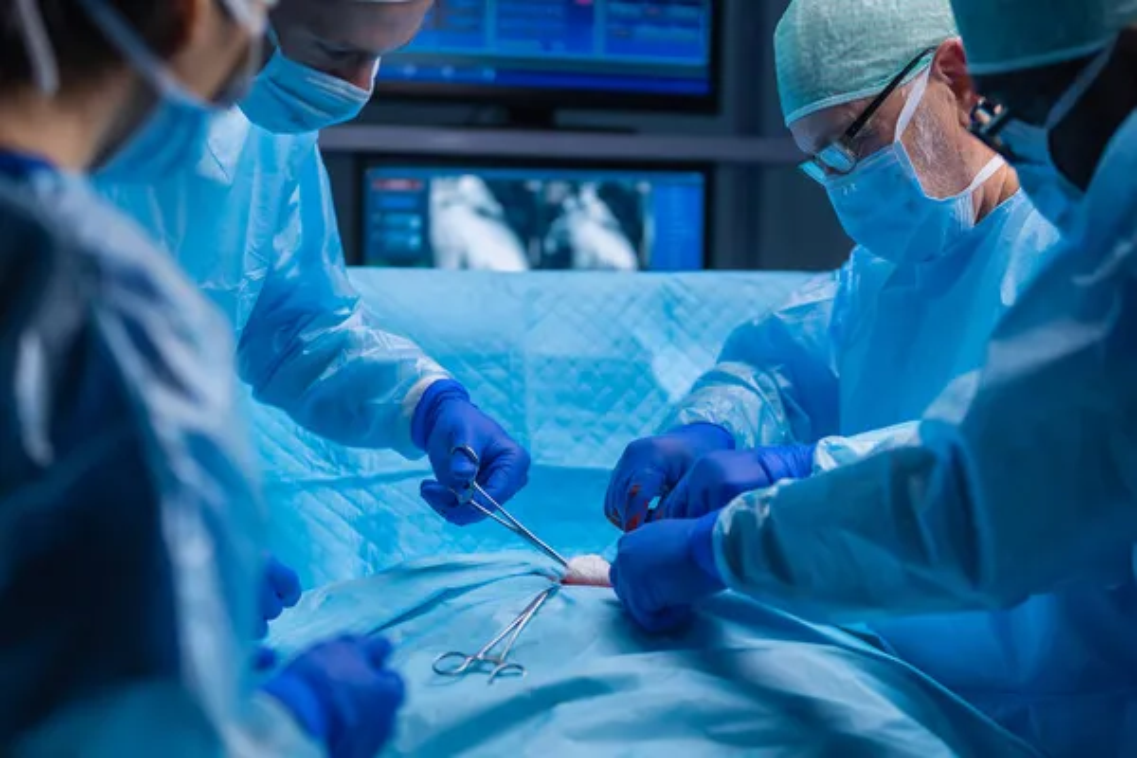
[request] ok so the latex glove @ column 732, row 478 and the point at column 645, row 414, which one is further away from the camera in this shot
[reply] The point at column 645, row 414
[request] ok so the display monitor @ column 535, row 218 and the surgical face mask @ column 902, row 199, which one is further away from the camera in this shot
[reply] The display monitor
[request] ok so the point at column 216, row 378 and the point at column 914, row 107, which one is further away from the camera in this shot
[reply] The point at column 914, row 107
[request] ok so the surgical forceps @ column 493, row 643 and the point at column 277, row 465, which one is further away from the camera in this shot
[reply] The point at column 277, row 465
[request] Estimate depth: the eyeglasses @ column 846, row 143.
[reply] 1.54 m
